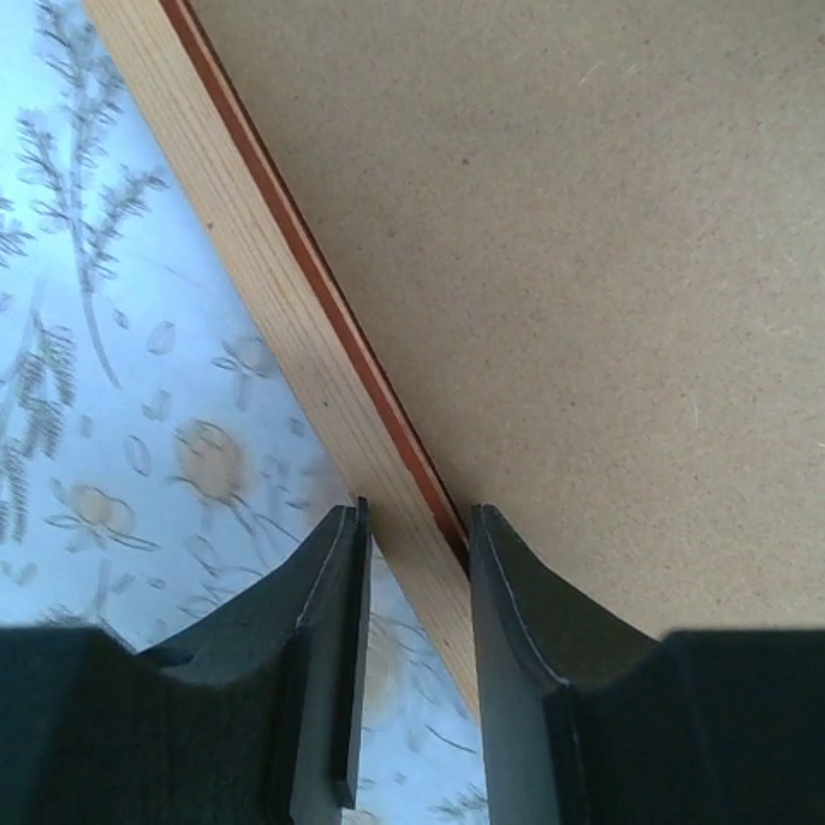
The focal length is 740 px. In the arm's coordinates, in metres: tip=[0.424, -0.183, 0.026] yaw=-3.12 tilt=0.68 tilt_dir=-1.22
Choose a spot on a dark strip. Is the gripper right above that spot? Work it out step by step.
Dark strip: pixel (375, 365)
Spot straight below the gripper: (420, 513)
Gap right in the picture ≈ -0.010 m
Gap up in the picture ≈ 0.029 m
Picture right, in the arm's axes = (cos(yaw), sin(yaw)) = (cos(-3.12), sin(-3.12)) = (-1.000, -0.022)
Picture up, in the arm's axes = (-sin(yaw), cos(yaw)) = (0.022, -1.000)
Move = gap right × picture right + gap up × picture up = -0.010 × (-1.000, -0.022) + 0.029 × (0.022, -1.000) = (0.011, -0.029) m
New position = tip + move = (0.424, -0.183) + (0.011, -0.029) = (0.435, -0.212) m
Length of the move = √(0.011² + (-0.029)²) = 0.031 m
Lined up (within 0.02 m)? 0.031 ≥ 0.02, so no
